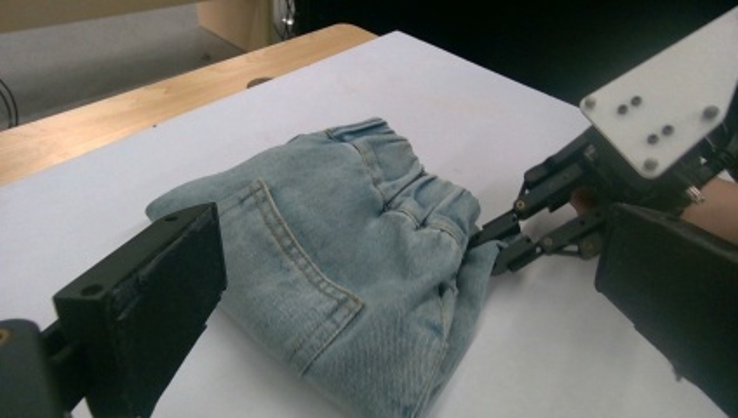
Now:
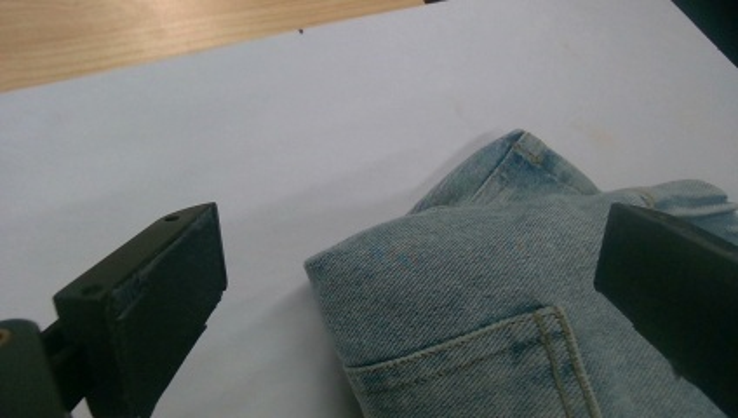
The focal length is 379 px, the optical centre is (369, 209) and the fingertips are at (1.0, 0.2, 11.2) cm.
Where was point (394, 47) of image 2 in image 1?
[220, 118]
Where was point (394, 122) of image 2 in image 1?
[222, 155]
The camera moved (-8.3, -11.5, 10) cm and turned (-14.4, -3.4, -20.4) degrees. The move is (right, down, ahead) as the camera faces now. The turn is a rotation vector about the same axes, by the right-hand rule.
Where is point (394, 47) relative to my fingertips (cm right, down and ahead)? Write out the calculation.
Match in image 1: (220, 118)
Lens distortion: small
Without the rotation = (220, 118) rotated by (14.4, 3.4, 20.4) degrees = (292, -36)
Shift in x = 292 - 394 = -102 px
Pixels from centre = 292 - 369 = -77 px
Depth = (focal length * move right - pixels from centre * move ahead) / shift = (379 * (-8.3) - (-77) * 10) / (-102) = (-3145.7 - (-770)) / (-102) = -2375.7 / (-102) = 23.3 cm
Right of the camera = (x - centre x) * depth / focal length = (394 - 369) * 23.3 / 379 = 1.5 cm
Down from the camera = (y - centre y) * depth / focal length = (47 - 209) * 23.3 / 379 = -10.0 cm
Offset = (right, down, depth) - fingertips = (1.5, -10.0, 23.3) - (1.0, 0.2, 11.2) = (0.5, -10.2, 12.1) cm
Would closing now pinch that exact spot? no
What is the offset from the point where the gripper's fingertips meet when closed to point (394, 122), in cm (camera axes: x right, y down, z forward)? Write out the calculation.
Match in image 1: (222, 155)
Lens distortion: small
Without the rotation = (222, 155) rotated by (14.4, 3.4, 20.4) degrees = (283, 7)
Shift in y = 7 - 122 = -115 px
Pixels from centre = 7 - 209 = -202 px
Depth = (focal length * move down - pixels from centre * move ahead) / shift = (379 * (-11.5) - (-202) * 10) / (-115) = (-4358.5 - (-2020)) / (-115) = -2338.5 / (-115) = 20.3 cm
Right of the camera = (x - centre x) * depth / focal length = (394 - 369) * 20.3 / 379 = 1.3 cm
Down from the camera = (y - centre y) * depth / focal length = (122 - 209) * 20.3 / 379 = -4.7 cm
Offset = (right, down, depth) - fingertips = (1.3, -4.7, 20.3) - (1.0, 0.2, 11.2) = (0.3, -4.9, 9.1) cm
Would closing now pinch that exact spot? no
